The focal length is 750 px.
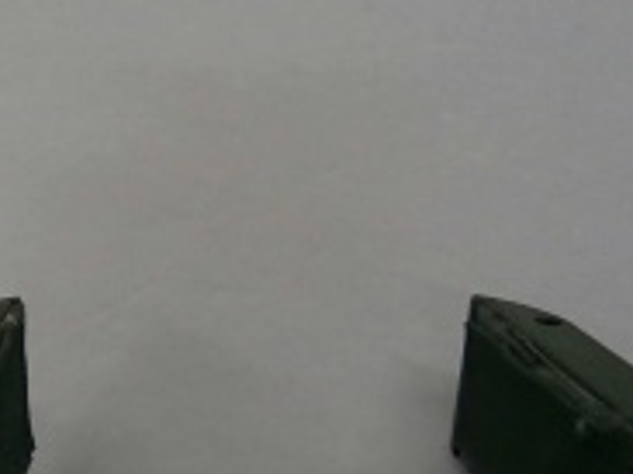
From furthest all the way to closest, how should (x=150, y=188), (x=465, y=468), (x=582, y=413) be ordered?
(x=150, y=188) → (x=465, y=468) → (x=582, y=413)

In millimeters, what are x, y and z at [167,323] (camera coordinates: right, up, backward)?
(-24, -14, -120)

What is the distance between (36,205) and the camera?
13.0 centimetres

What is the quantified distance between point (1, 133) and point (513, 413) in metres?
0.105

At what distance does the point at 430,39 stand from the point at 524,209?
40 mm

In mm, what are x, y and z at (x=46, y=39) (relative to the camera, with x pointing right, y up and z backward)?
(-55, 40, -150)

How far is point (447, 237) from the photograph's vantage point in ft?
0.431

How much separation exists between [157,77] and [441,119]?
0.054 meters

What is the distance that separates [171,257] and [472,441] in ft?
0.184

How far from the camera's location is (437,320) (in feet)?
0.405

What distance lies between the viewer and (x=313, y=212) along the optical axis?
5.21 inches

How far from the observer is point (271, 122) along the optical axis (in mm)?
142

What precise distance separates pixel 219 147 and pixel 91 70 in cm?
3.2

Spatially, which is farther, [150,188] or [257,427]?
[150,188]

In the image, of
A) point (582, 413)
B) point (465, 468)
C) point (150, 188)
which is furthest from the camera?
point (150, 188)

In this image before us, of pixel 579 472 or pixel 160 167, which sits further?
pixel 160 167

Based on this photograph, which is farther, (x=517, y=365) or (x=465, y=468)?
(x=465, y=468)

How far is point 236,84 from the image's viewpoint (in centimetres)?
14.6

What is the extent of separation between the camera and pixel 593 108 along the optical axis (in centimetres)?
14.6

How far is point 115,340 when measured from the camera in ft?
0.387

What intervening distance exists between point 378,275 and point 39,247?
58 mm

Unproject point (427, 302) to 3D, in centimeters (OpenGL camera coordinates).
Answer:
(1.7, -1.1, -12.5)

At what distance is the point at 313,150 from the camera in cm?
13.9
